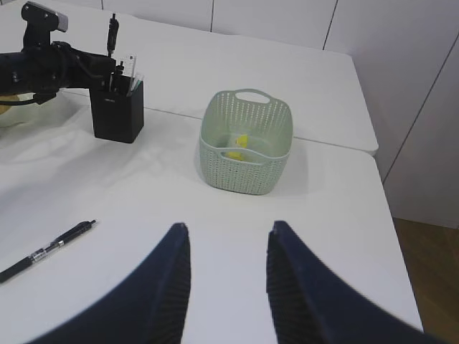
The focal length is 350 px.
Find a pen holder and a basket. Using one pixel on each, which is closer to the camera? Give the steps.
Pen holder: pixel (117, 110), depth ≈ 63.3 cm
Basket: pixel (232, 117), depth ≈ 72.0 cm
Depths: 63.3 < 72.0
Closer: pen holder
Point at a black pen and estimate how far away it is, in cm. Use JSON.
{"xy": [84, 226], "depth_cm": 49.6}
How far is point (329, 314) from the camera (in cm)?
6.8
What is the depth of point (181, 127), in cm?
73.6
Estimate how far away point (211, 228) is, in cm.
53.1
